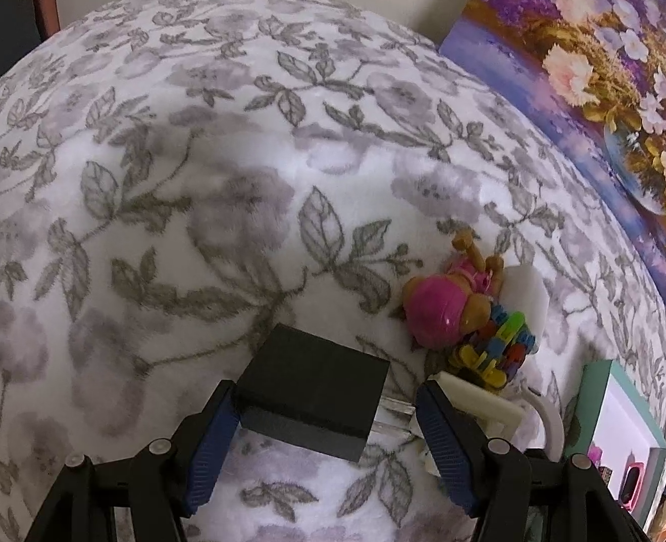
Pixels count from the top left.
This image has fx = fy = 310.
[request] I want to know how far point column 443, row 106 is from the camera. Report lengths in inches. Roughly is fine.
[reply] Roughly 10 inches
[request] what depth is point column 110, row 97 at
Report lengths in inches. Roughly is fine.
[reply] Roughly 7 inches
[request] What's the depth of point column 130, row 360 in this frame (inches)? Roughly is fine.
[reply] Roughly 5 inches
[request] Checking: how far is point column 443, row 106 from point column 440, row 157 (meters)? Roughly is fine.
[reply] Roughly 0.08 meters
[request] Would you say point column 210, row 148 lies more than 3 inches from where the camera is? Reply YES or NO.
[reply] YES
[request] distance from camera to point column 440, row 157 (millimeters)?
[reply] Roughly 224 millimeters
